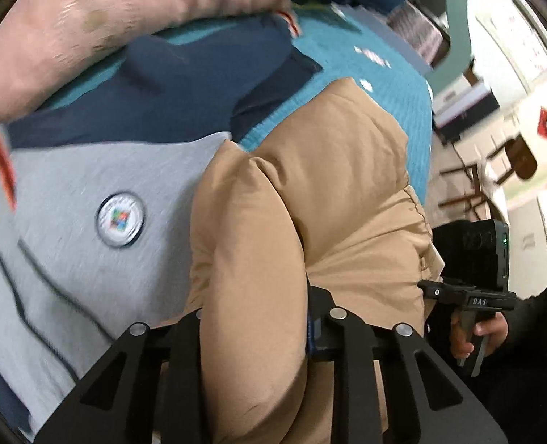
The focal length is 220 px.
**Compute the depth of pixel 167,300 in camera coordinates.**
0.154 metres or so.

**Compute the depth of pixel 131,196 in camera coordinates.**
0.164 metres or so.

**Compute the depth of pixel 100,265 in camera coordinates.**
0.138 metres or so.

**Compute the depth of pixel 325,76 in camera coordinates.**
0.347 metres or so.

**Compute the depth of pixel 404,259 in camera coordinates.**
0.185 metres or so.

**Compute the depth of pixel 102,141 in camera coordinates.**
0.165 metres or so.

